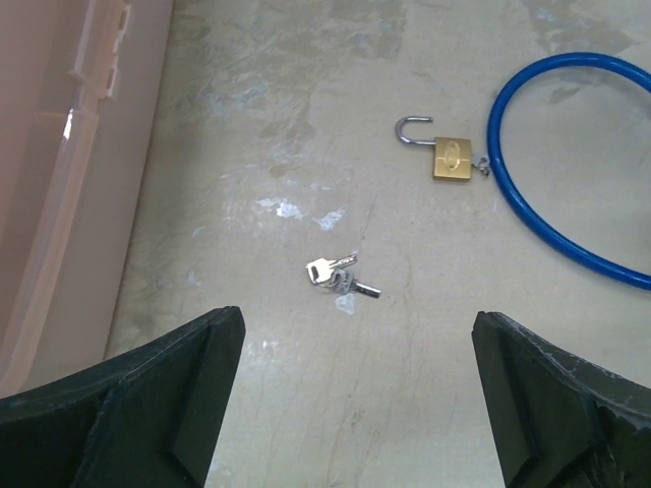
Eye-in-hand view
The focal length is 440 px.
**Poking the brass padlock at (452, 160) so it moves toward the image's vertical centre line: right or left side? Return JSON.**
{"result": "right"}

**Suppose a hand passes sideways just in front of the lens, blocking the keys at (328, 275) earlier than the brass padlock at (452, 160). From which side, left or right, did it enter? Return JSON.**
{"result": "left"}

